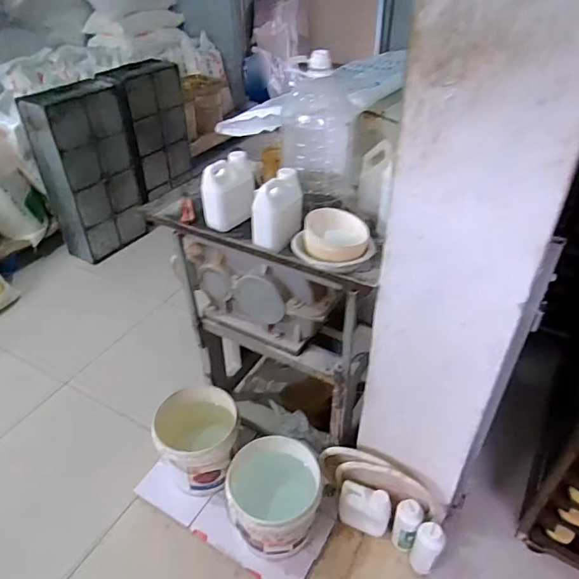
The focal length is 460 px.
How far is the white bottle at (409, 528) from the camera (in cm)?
130.7
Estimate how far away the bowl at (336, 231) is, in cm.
105.9
